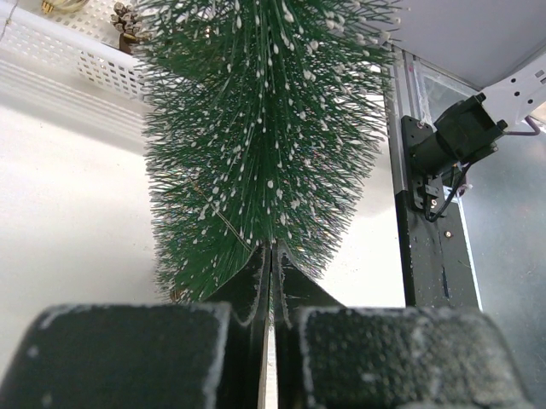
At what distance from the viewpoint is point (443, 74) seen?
29.74 inches

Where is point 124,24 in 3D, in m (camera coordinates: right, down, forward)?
(-0.197, -0.237, 0.436)

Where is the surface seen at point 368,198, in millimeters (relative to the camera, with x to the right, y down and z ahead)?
(144, -8, 512)

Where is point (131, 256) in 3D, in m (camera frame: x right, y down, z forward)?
(-0.148, 0.054, 0.345)

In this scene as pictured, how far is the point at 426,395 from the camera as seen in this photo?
0.029 metres

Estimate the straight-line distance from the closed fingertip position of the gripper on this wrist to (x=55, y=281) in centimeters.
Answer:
26.6

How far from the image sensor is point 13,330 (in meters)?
0.283

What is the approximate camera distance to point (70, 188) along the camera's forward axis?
350mm

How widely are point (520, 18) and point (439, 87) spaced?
178 mm

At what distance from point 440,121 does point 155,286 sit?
0.456 metres

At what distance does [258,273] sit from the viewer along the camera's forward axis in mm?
102

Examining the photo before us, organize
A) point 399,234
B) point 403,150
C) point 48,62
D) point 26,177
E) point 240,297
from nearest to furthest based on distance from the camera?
1. point 240,297
2. point 26,177
3. point 48,62
4. point 399,234
5. point 403,150

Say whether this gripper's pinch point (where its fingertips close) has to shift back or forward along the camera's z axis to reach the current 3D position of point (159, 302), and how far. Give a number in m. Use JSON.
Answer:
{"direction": "forward", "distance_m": 0.186}

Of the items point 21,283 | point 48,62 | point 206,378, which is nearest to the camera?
point 206,378

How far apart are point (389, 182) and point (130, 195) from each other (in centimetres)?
39.0

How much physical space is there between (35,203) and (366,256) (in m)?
0.399

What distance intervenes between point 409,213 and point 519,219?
29.0 cm

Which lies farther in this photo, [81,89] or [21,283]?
[81,89]

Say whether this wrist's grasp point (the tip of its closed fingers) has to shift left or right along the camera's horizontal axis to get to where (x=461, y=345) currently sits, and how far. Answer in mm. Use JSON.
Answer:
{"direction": "right", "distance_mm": 20}

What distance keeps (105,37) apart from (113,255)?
0.988 feet

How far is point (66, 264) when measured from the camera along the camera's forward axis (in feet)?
1.044

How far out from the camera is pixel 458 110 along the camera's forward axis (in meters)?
0.472

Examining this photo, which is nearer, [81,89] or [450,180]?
[81,89]

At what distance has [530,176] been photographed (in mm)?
718

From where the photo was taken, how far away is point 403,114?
0.632 m

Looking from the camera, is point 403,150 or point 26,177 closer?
point 26,177

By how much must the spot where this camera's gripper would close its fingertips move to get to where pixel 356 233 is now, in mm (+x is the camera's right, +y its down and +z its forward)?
(118, 24, 326)
